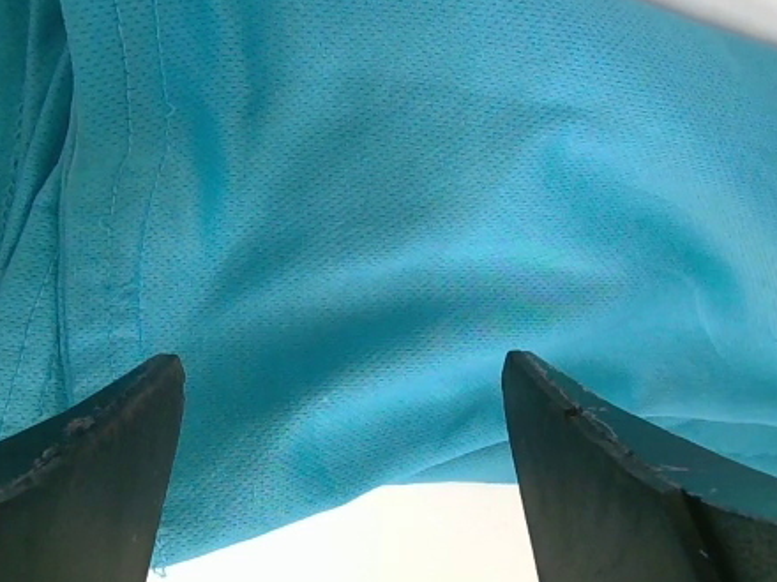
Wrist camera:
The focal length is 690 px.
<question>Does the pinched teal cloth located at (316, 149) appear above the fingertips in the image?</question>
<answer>Yes.</answer>
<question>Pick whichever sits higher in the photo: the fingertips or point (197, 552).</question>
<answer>The fingertips.</answer>
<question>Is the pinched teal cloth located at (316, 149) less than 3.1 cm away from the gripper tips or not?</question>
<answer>No.</answer>
